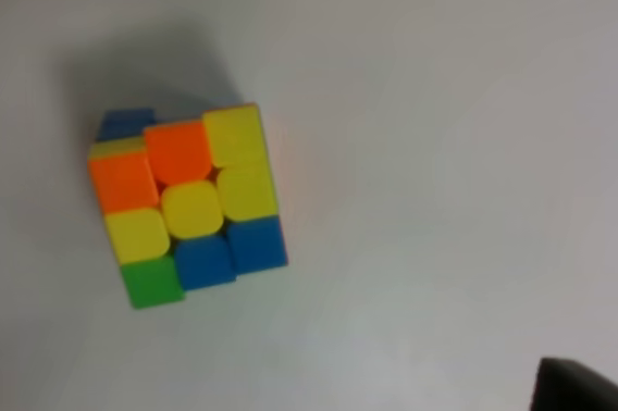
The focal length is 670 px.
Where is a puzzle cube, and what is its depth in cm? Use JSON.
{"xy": [189, 206], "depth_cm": 21.4}
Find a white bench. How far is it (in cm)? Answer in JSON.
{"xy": [437, 206], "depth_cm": 28.7}
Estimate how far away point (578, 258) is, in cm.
30.6
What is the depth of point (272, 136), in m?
0.267
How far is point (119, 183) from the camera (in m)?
0.208
